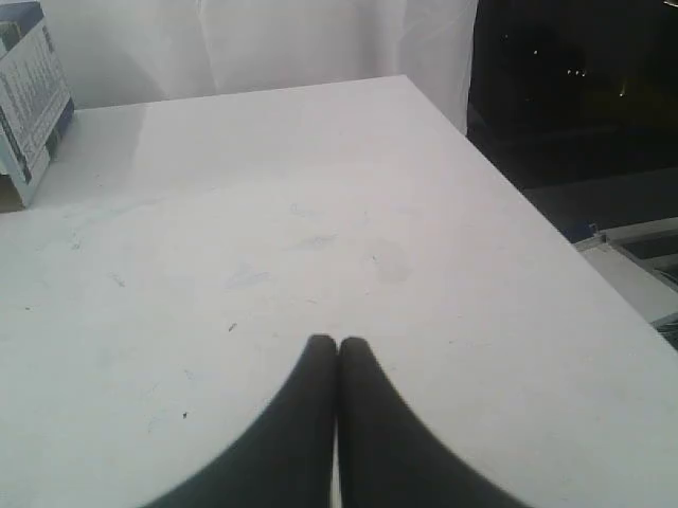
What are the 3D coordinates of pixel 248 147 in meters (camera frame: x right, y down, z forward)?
(-0.097, -0.092, 0.567)

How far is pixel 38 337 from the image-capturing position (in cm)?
35.4

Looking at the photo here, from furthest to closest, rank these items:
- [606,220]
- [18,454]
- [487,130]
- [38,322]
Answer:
[487,130], [606,220], [38,322], [18,454]

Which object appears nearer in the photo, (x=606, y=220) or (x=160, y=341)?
(x=160, y=341)

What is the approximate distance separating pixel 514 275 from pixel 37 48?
1.715 ft

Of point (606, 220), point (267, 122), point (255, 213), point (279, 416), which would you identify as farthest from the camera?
point (606, 220)

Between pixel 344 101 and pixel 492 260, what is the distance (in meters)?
0.34

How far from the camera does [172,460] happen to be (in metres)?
0.28

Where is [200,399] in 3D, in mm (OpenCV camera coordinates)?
(-80, 98, 308)

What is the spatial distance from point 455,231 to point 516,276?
0.07 meters

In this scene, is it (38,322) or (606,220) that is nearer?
(38,322)

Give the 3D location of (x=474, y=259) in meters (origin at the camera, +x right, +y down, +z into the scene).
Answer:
(0.103, 0.021, 0.394)

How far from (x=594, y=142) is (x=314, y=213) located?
82.38 inches

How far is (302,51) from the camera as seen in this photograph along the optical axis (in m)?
0.71

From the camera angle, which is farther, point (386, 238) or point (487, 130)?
point (487, 130)

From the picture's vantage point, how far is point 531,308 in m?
0.35

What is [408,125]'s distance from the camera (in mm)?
588

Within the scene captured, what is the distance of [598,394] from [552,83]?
2.17 metres

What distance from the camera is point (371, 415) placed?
0.268ft

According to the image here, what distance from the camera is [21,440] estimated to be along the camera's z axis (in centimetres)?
29.1

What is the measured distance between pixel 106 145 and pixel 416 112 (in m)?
0.35

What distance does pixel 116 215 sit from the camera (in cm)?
47.0

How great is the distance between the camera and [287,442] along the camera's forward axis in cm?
7.2
